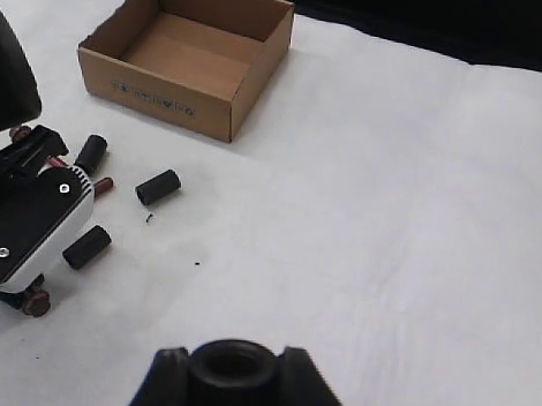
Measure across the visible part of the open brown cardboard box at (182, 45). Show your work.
Real size: about 16.0 cm
Opposite edges: (106, 19), (274, 77)
Size in the image = sqrt((274 - 106)^2 + (77 - 19)^2) = 178 px
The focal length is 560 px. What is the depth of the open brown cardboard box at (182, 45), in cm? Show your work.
Depth = focal length * real size / size in the image = 560 * 16.0 / 178 = 50.3 cm
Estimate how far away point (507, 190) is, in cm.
45.1
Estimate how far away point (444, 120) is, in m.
0.49
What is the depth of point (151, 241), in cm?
42.4
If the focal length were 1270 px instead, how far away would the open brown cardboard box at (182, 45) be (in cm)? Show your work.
Depth = focal length * real size / size in the image = 1270 * 16.0 / 178 = 114.2 cm
